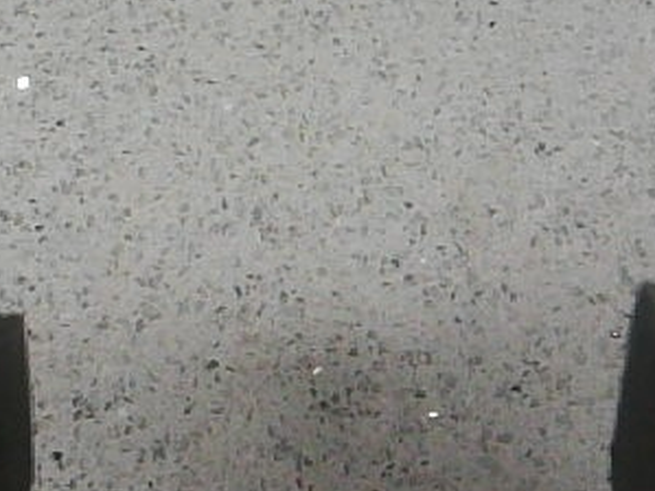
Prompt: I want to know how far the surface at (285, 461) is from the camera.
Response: approx. 0.267 meters

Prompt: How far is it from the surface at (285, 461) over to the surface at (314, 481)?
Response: approx. 0.008 meters

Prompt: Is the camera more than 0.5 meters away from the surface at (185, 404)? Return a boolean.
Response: false

